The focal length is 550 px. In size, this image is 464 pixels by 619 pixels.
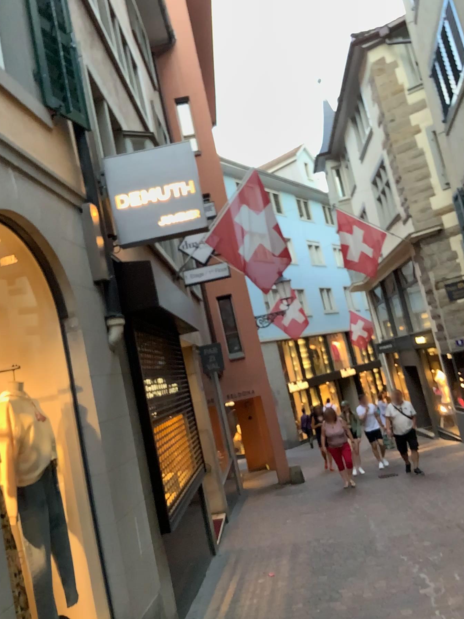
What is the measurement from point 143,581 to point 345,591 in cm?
180

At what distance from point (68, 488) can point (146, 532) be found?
29.0 inches

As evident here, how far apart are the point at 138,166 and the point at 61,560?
3.21 meters

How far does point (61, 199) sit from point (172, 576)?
330 centimetres

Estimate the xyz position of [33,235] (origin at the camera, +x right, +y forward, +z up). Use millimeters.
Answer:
(-1246, 3437, 463)

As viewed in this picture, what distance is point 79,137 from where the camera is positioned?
4425 millimetres

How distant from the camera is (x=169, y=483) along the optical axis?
488cm

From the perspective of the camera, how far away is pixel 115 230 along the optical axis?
476cm

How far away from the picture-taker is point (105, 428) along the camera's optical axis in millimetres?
3776

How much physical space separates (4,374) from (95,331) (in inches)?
26.8

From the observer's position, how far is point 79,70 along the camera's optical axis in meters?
4.62

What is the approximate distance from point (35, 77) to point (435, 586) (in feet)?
16.1

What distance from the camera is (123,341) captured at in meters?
4.35

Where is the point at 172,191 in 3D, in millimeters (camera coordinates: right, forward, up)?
(-525, 4841, 1037)

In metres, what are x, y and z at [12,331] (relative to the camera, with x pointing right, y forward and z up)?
(-1.55, 3.88, -0.15)

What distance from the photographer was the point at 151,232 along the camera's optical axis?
4852mm

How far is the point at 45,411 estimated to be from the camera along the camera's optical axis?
12.2 ft

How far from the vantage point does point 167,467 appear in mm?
4883
